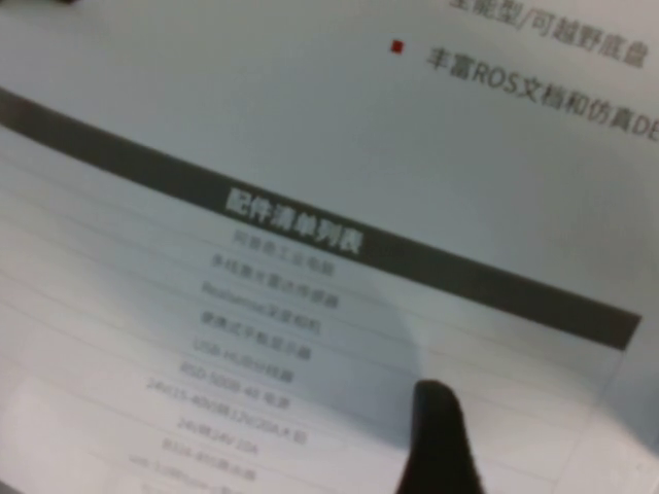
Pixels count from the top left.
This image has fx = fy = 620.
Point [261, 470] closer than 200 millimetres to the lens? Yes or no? yes
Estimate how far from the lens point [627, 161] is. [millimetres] 108 millimetres
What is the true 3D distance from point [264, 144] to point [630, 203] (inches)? 2.7 inches
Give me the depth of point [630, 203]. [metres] 0.109 metres
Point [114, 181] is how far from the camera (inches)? 5.3 inches
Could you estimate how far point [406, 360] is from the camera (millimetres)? 127 millimetres
